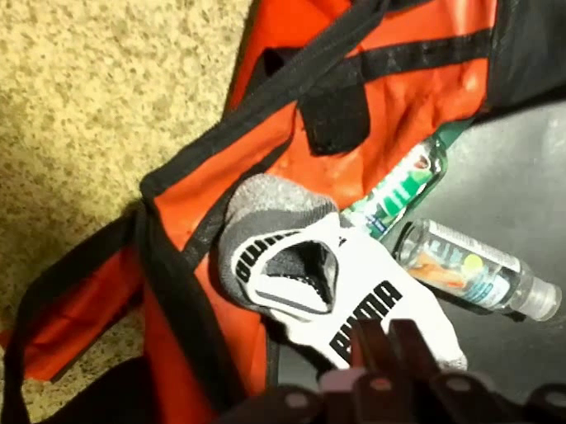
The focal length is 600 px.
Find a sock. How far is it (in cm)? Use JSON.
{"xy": [308, 270], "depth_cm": 33.8}
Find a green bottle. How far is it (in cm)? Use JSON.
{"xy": [378, 211], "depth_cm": 34.4}
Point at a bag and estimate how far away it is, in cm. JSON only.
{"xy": [363, 71], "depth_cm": 30.8}
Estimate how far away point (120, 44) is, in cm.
35.0
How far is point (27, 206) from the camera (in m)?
0.353
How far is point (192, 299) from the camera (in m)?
0.284
